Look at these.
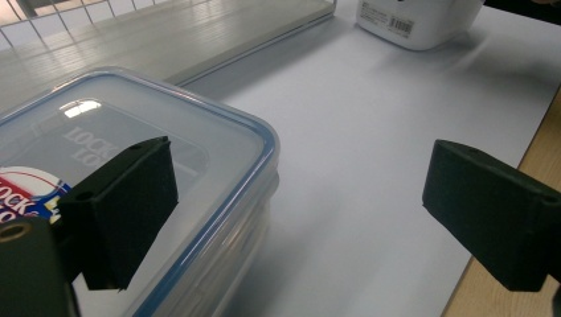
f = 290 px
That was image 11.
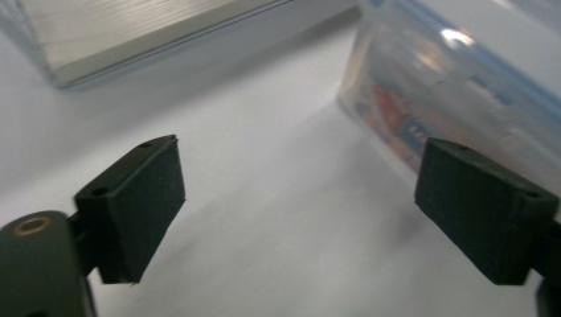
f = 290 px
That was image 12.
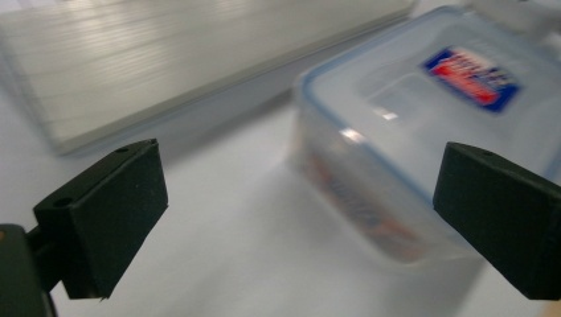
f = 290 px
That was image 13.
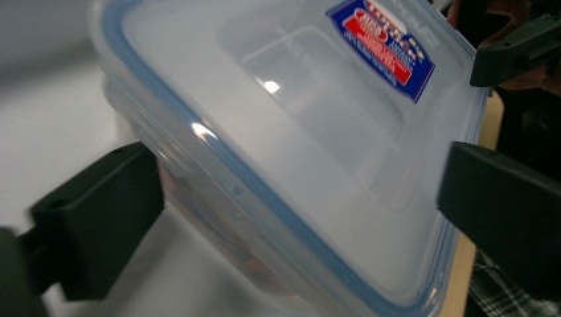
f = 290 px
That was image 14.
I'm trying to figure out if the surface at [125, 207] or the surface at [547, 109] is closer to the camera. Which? The surface at [125, 207].
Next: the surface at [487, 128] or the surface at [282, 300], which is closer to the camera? The surface at [282, 300].
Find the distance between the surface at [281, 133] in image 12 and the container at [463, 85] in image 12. Roughly 0.081 meters.
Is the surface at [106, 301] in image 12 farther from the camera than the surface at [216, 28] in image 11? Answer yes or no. No.
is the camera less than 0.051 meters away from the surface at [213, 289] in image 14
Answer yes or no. No.
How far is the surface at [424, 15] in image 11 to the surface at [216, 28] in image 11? Roughly 0.216 meters.
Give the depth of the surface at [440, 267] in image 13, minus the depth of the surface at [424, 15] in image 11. -0.113 meters.
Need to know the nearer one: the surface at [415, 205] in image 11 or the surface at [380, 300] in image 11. The surface at [380, 300] in image 11.
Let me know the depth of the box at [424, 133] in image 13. Roughly 0.143 meters.
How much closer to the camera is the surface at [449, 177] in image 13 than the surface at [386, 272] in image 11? 0.067 meters.
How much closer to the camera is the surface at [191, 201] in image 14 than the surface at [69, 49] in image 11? 0.159 meters.
